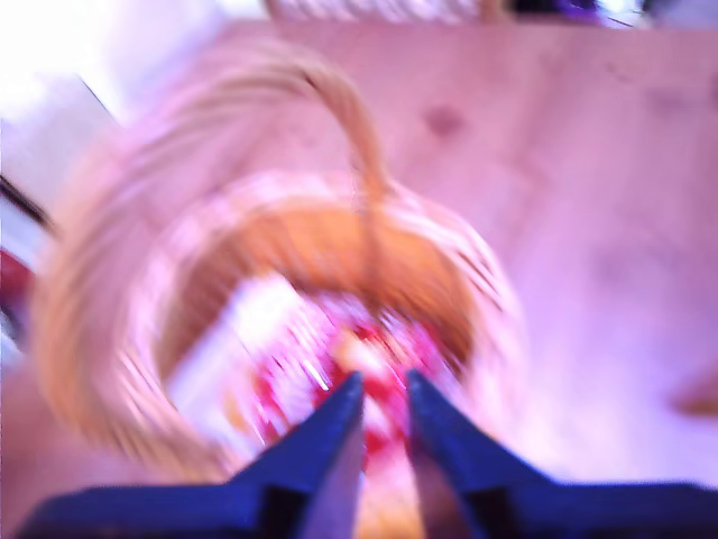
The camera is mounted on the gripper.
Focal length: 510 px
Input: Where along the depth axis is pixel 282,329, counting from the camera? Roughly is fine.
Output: 34 cm
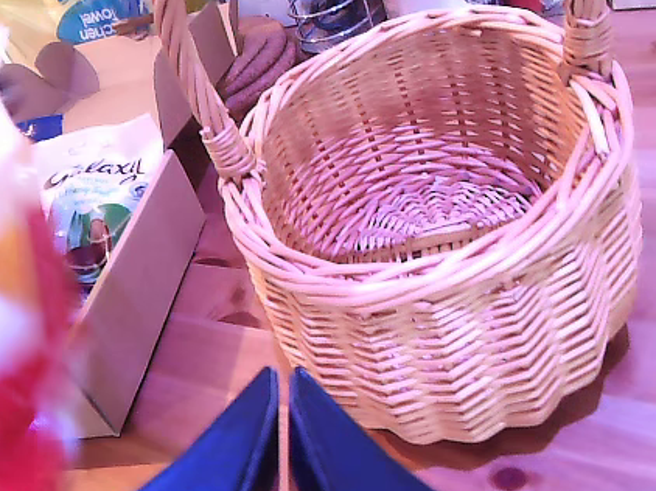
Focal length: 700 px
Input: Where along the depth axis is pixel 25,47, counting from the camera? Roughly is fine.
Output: 87 cm
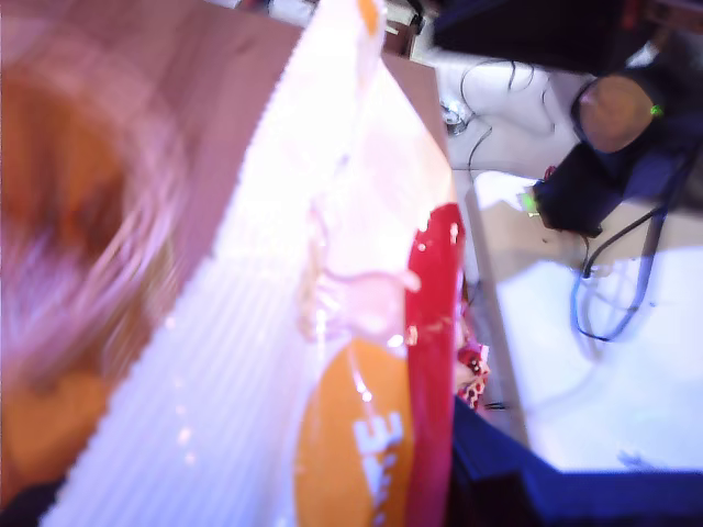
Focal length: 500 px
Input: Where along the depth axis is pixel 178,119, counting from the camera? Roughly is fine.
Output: 40 cm
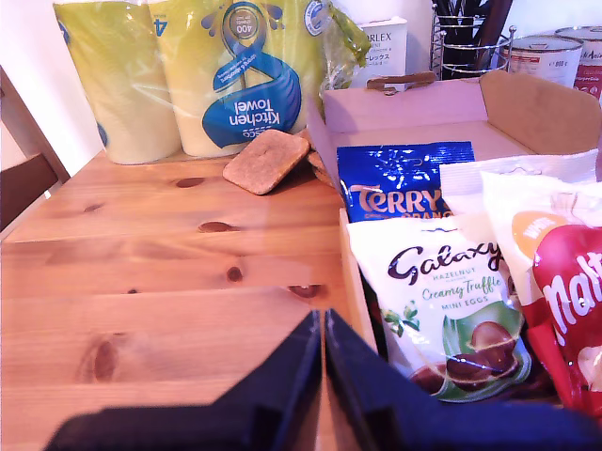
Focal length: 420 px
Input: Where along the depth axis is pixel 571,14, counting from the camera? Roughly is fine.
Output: 61 cm
